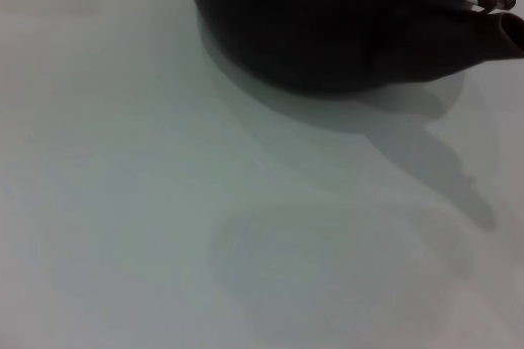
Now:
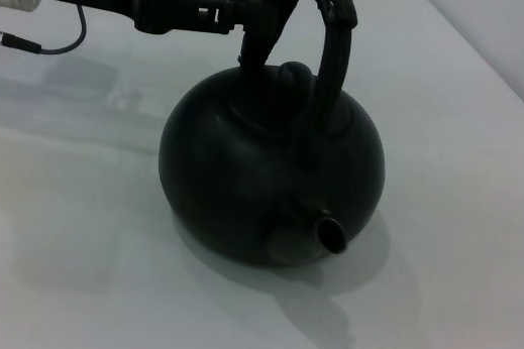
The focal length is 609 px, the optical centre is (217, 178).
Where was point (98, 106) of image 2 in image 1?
out of view
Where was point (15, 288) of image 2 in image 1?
[0, 91]
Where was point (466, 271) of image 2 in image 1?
out of view
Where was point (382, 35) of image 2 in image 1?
out of view
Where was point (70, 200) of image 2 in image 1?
out of view
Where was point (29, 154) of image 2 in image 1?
out of view
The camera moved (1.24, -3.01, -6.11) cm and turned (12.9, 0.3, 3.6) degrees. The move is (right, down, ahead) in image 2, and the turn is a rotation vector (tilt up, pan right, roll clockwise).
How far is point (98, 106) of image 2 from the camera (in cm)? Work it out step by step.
Same point in image 1: out of view, so can't triangulate
Depth ~ 45.4 cm
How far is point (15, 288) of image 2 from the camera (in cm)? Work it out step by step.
Same point in image 1: (0, 91)
Lens distortion: small
Without the rotation = (0, 91) rotated by (-12.9, -0.3, -3.6) degrees = (-3, 243)
Parallax in y = 243 - 288 = -45 px
Pixels from centre = 243 - 178 = 65 px
Depth = (focal length * move down - pixels from centre * move ahead) / parallax = (609 * (-3.01) - 65 * (-6.11)) / (-45) = (-1833.09 - (-397.15)) / (-45) = -1435.94 / (-45) = 31.9 cm
